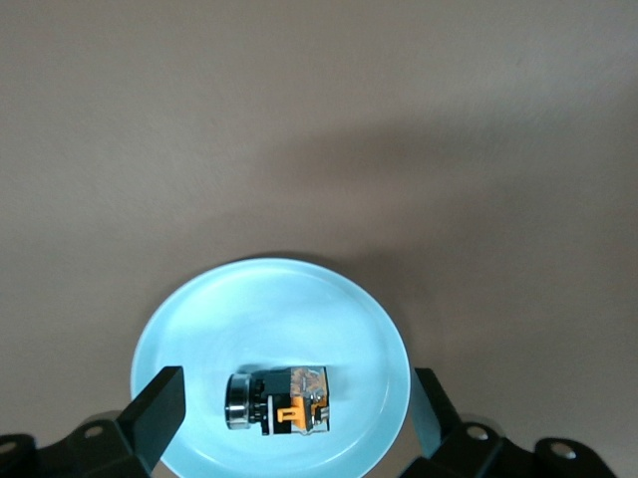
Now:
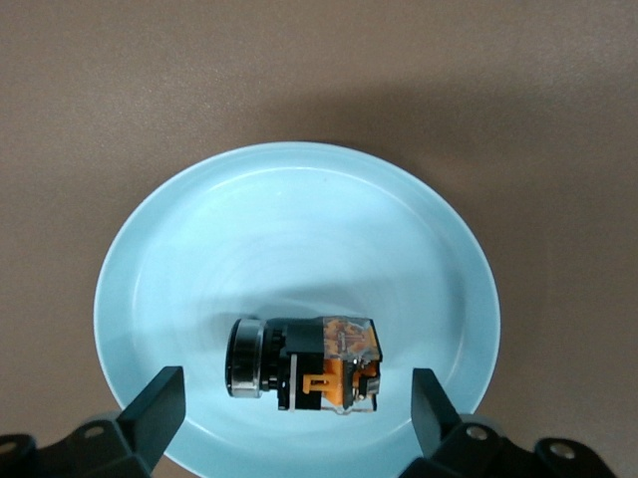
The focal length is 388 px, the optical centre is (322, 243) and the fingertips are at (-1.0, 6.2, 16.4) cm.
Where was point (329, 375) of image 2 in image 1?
[295, 408]
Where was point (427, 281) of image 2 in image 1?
[363, 344]
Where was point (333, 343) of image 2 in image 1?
[297, 385]
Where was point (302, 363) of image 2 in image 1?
[276, 401]
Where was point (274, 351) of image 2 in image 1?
[257, 394]
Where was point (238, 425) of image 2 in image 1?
[235, 454]
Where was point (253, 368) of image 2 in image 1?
[243, 408]
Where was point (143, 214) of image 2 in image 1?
[167, 307]
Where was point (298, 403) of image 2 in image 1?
[275, 430]
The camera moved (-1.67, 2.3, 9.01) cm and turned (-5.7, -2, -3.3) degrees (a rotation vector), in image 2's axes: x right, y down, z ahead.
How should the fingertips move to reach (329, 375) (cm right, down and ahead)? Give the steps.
In image 1: (295, 408)
Lens distortion: small
With the camera's turn undone = (295, 408) rotated by (5.7, 2, 3.3) degrees = (301, 362)
Shift in x = 301 − 329 = -28 px
Pixels from centre = 301 − 322 = -21 px
Depth = (focal length × move right − pixels from centre × move ahead) / shift = (388 × (-1.67) − (-21) × 9.01) / (-28) = (-647.96 − (-189.21)) / (-28) = -458.75 / (-28) = 16.4 cm
Right of the camera = (x − centre x) × depth / focal length = (329 − 322) × 16.4 / 388 = 0.3 cm
Down from the camera = (y − centre y) × depth / focal length = (375 − 243) × 16.4 / 388 = 5.6 cm
Offset = (right, down, depth) − fingertips = (0.3, 5.6, 16.4) − (-1.0, 6.2, 16.4) = (1.3, -0.6, 0.0) cm
Would closing now pinch that exact spot? yes
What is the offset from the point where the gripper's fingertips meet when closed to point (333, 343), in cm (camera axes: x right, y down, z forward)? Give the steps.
In image 1: (297, 385)
Lens distortion: small
With the camera's turn undone = (297, 385) rotated by (5.7, 2, 3.3) degrees = (304, 341)
Shift in x = 304 − 333 = -29 px
Pixels from centre = 304 − 322 = -18 px
Depth = (focal length × move right − pixels from centre × move ahead) / shift = (388 × (-1.67) − (-18) × 9.01) / (-29) = (-647.96 − (-162.18)) / (-29) = -485.78 / (-29) = 16.8 cm
Right of the camera = (x − centre x) × depth / focal length = (333 − 322) × 16.8 / 388 = 0.5 cm
Down from the camera = (y − centre y) × depth / focal length = (343 − 243) × 16.8 / 388 = 4.3 cm
Offset = (right, down, depth) − fingertips = (0.5, 4.3, 16.8) − (-1.0, 6.2, 16.4) = (1.5, -1.9, 0.4) cm
Would closing now pinch that exact spot? no
